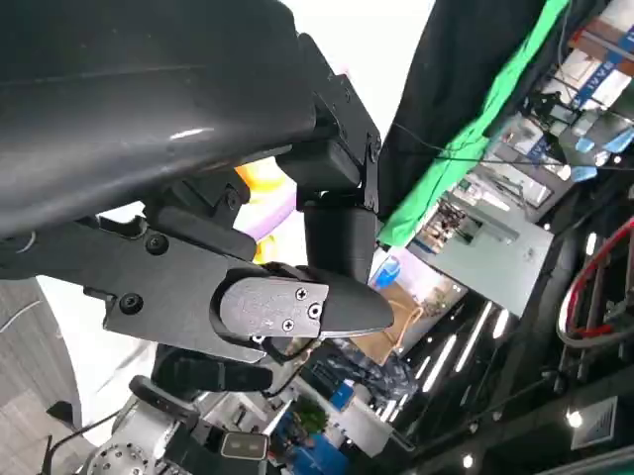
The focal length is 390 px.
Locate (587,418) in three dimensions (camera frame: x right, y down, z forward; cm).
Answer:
(179.3, 121.6, 260.2)

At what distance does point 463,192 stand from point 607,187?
4260 millimetres

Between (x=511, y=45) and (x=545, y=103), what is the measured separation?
48.7 cm

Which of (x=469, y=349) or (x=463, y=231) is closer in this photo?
(x=463, y=231)

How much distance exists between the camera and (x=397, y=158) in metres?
0.951

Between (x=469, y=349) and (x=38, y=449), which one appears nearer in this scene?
(x=38, y=449)

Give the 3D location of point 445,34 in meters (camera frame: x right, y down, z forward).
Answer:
(0.236, -0.395, 0.742)

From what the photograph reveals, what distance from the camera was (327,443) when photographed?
522.4 centimetres

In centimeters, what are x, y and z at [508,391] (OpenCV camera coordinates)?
(179.6, 147.7, 373.0)

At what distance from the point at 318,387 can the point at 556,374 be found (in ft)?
9.910

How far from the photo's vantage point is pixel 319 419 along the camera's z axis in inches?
205.18

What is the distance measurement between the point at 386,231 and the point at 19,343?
133.9 centimetres

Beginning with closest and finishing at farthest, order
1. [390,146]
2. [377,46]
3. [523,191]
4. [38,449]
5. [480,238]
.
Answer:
[377,46] < [390,146] < [480,238] < [38,449] < [523,191]

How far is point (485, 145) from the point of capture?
4.207ft

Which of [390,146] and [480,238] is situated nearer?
[390,146]

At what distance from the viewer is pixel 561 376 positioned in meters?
3.228

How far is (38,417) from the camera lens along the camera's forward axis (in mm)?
1725

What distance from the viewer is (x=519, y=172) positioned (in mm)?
5562

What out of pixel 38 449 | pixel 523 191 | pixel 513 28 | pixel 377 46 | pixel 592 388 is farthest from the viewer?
pixel 523 191

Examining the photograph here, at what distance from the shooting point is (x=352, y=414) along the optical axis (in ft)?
17.437

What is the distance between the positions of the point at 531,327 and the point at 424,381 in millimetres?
1723

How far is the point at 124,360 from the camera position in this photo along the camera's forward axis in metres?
0.388

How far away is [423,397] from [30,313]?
4880 millimetres
